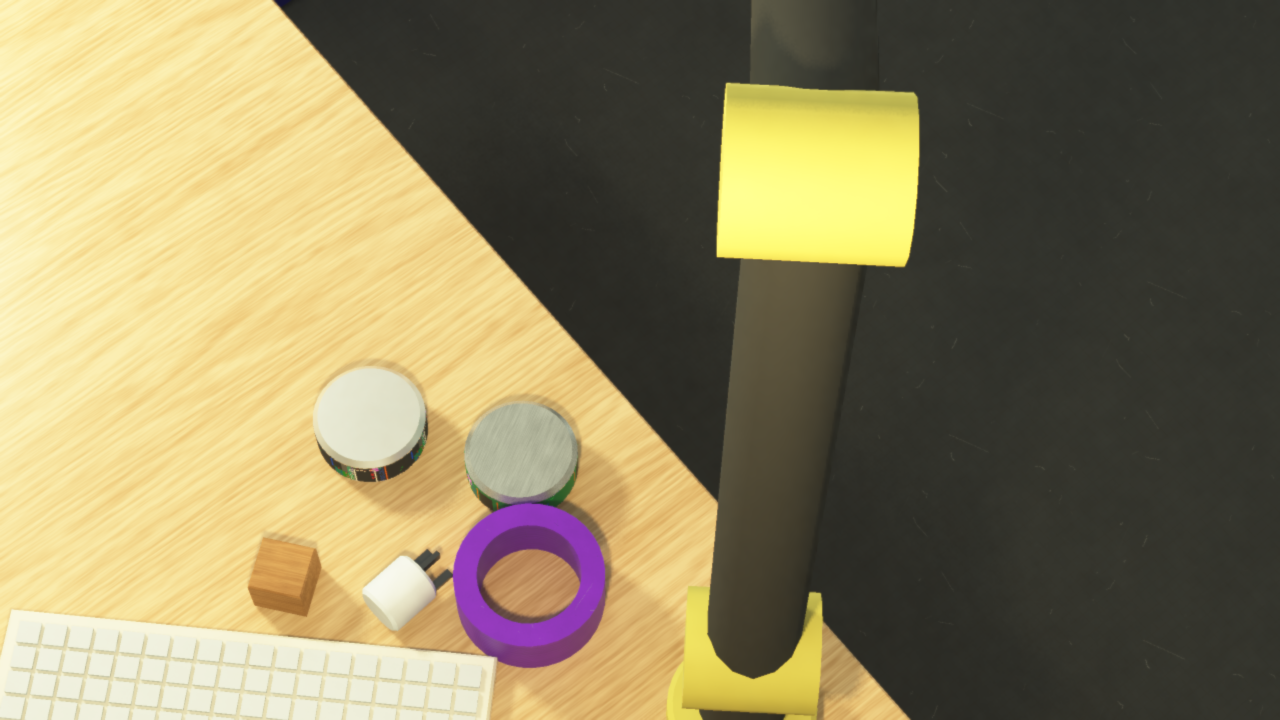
Give the range difference of the spot at (x=1243, y=401) relative to the can located at (x=370, y=424). Report lengths in m. Round it. ~0.9 meters
For this image, determine the depth of the plug located at (x=403, y=589). Report lengths in m. Round it. ~1.7 meters
how far the spot at (x=548, y=465) from the spot at (x=1243, y=401)
Report lengths in m. Round it. ~1.2 meters
Tell me the distance from the viewpoint to the block located at (x=284, y=577). Report lengths in m. Round it. ~1.7 meters
